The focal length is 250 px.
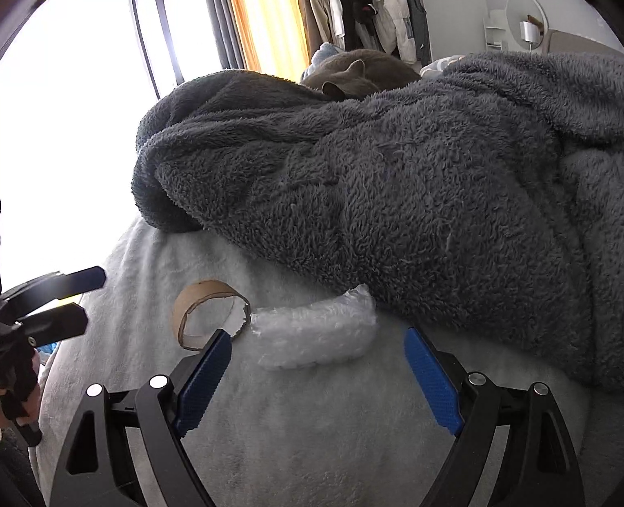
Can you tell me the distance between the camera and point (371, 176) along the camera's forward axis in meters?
0.143

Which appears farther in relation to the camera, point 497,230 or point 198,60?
point 198,60

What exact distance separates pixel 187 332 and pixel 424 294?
16.1 cm

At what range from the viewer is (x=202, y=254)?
237mm

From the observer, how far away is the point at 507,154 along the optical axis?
11.9 cm

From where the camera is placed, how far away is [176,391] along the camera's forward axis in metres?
0.066

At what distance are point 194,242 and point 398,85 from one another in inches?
15.36

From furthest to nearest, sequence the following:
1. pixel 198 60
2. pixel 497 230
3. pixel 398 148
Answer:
pixel 198 60, pixel 398 148, pixel 497 230

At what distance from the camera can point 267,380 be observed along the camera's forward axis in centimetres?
13.0

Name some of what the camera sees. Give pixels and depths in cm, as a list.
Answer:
- bubble wrap [314,332]: 12.3 cm
- roll [212,314]: 17.4 cm

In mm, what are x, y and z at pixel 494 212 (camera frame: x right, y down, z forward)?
(93, -22, 103)

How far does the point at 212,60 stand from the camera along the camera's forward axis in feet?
5.017

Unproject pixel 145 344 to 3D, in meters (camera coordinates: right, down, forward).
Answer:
(-0.131, 0.070, 0.156)

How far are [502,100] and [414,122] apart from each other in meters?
0.095

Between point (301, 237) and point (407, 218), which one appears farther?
point (301, 237)

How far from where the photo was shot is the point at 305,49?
1332mm

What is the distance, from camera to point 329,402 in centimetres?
11.5

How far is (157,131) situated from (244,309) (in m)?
0.266
